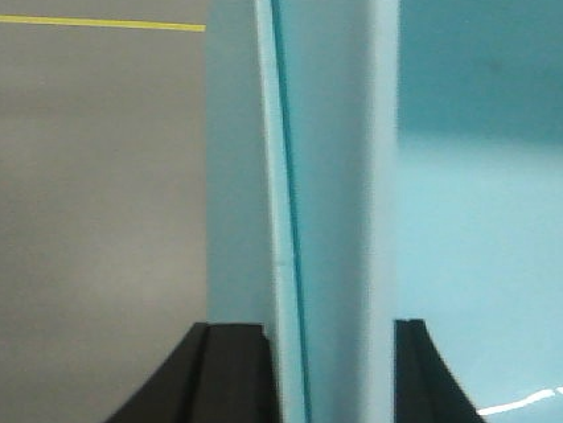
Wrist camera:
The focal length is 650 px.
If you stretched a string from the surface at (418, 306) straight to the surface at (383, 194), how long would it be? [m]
0.143
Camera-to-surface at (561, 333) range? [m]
0.225
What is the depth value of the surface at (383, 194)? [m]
0.091
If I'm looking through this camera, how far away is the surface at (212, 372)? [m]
0.101
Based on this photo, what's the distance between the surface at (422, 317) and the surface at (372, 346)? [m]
0.142
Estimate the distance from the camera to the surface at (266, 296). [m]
0.125
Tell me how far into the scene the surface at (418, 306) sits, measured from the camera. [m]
0.226
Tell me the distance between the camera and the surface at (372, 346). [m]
0.088
